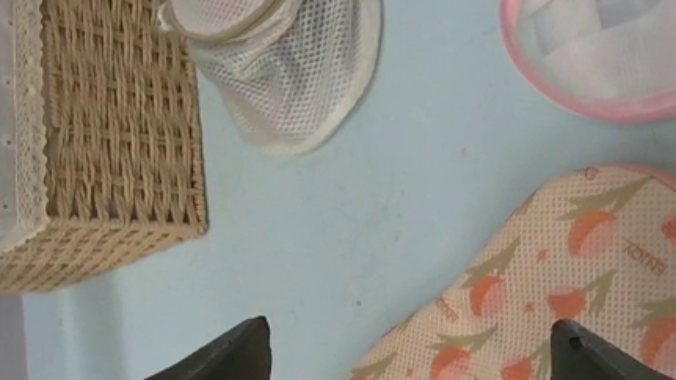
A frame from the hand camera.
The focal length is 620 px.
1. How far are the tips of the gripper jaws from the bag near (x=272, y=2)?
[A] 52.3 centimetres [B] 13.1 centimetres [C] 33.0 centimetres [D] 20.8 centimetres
C
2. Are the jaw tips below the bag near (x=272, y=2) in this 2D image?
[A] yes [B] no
A
